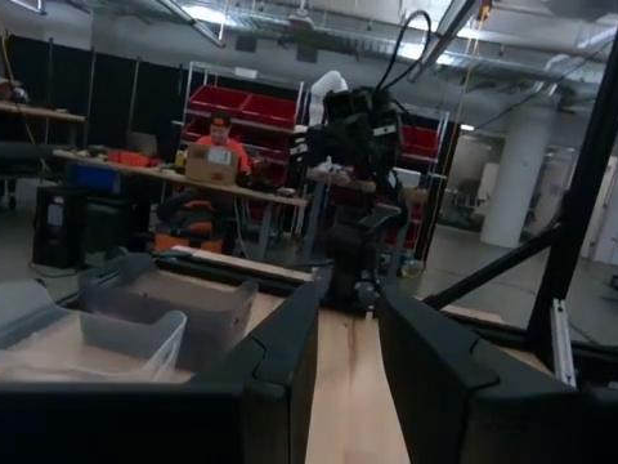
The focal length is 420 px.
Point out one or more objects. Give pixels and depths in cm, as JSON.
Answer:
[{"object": "person", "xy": [211, 142], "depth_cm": 283.2}]

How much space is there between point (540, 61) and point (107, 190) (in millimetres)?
4777

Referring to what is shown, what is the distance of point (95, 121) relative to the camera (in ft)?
12.827

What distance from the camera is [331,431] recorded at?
0.431 meters

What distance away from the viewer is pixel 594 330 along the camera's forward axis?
335.5 cm

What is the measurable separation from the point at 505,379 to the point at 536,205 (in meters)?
5.611

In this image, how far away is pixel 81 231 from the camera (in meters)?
2.885

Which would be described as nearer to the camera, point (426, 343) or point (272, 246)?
point (426, 343)

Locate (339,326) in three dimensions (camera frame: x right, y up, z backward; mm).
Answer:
(51, -159, -697)

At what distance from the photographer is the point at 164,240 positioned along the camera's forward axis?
2.751 meters

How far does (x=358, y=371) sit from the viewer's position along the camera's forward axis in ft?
1.845

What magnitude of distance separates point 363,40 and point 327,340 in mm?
4779

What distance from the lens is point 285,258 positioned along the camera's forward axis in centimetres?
355.1

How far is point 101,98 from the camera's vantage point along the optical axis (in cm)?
393.3

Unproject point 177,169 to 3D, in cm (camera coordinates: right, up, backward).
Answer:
(-93.3, 44.1, -297.2)

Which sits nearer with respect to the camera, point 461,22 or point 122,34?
point 461,22

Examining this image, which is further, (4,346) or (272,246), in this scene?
(272,246)

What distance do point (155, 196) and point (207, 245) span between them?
0.725 m
